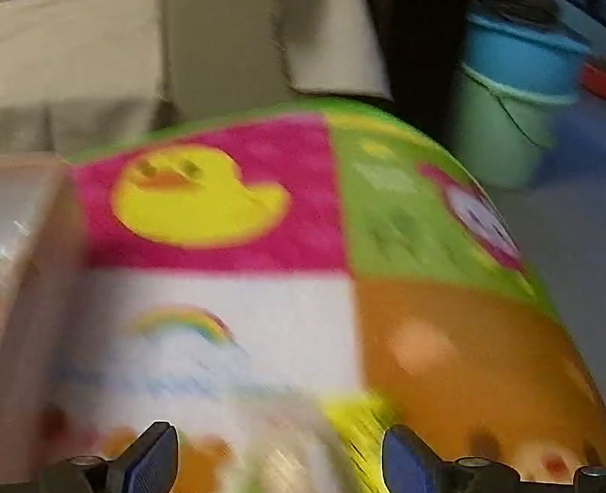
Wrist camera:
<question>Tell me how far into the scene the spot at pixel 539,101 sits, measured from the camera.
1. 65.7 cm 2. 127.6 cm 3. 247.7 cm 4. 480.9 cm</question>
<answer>2</answer>
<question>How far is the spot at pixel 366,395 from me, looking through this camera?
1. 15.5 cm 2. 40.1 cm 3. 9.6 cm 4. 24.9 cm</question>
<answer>4</answer>
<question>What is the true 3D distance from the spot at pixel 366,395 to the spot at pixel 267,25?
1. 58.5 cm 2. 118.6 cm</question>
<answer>1</answer>
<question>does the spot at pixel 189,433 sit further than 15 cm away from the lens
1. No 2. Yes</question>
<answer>2</answer>
